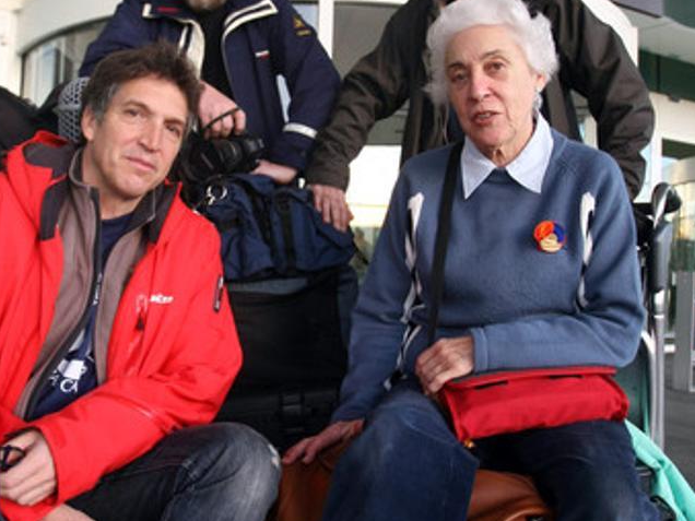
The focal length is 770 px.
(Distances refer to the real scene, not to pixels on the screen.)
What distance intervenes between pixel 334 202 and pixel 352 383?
69cm

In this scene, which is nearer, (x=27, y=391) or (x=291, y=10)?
(x=27, y=391)

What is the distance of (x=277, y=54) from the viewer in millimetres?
2597

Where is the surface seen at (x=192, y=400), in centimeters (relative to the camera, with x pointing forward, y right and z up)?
(173, -35, -32)

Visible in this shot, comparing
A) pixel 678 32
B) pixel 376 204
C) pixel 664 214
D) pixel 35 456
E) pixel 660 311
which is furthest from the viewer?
pixel 678 32

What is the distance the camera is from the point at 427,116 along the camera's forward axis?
8.10ft

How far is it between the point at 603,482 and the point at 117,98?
52.8 inches

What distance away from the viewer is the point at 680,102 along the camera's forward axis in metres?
11.9

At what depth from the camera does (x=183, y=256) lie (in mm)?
1811

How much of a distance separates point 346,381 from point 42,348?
2.30 ft

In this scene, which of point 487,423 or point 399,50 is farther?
point 399,50

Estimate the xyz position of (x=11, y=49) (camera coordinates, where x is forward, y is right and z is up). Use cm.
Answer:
(680, -306, 192)

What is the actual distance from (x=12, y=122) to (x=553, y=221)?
147 centimetres

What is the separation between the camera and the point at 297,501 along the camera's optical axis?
1596 mm

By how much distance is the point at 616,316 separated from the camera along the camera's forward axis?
1703mm

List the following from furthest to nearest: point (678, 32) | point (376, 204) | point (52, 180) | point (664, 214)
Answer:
point (678, 32) > point (376, 204) > point (664, 214) > point (52, 180)

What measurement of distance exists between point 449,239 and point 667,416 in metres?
5.15

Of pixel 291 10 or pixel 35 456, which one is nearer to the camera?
pixel 35 456

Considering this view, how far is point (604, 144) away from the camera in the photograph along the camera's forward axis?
7.69ft

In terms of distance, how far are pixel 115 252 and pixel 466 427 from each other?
2.86 feet

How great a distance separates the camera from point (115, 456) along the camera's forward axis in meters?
1.53

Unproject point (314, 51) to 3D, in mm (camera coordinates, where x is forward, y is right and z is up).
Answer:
(2590, -115, 704)

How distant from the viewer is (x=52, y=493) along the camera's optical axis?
57.2 inches
